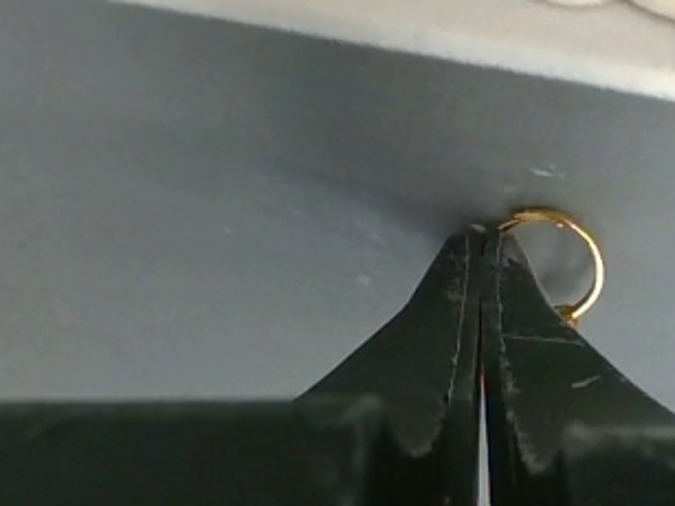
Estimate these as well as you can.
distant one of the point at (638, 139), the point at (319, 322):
the point at (319, 322)
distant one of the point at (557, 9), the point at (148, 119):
the point at (148, 119)
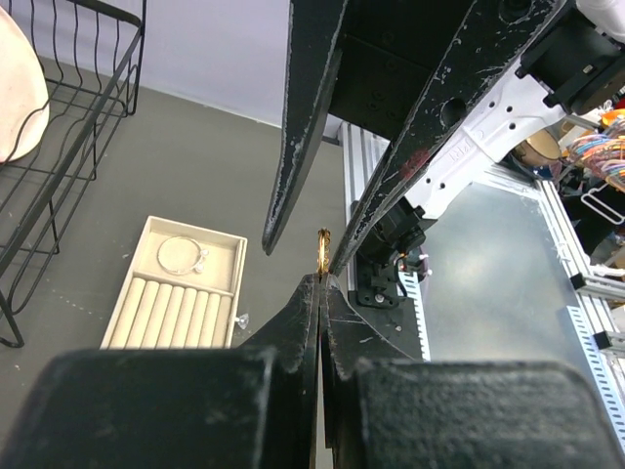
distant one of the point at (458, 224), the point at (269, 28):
the point at (458, 224)
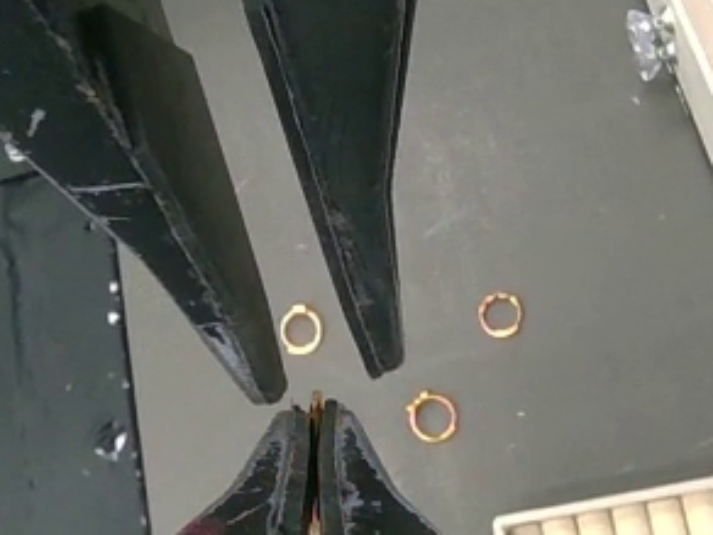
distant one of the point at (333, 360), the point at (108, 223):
the point at (333, 360)
